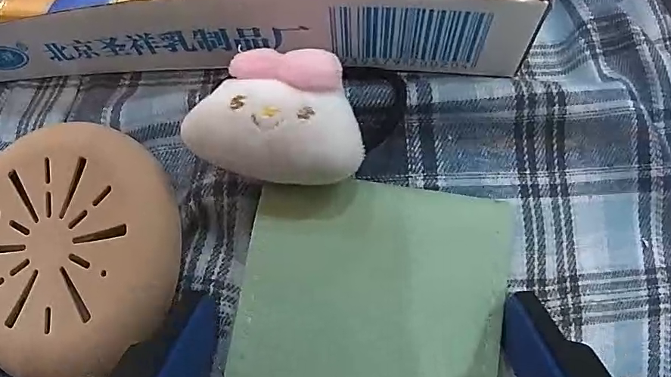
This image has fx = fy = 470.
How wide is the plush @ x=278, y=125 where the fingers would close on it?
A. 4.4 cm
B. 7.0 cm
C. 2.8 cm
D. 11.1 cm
A.
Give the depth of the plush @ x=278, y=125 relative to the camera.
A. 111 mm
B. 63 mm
A.
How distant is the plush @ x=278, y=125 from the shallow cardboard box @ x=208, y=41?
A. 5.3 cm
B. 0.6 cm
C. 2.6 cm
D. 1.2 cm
A.
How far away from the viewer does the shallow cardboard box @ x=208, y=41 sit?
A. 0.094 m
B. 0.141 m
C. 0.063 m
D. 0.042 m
B.
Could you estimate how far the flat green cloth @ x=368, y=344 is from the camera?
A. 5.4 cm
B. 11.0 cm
B.
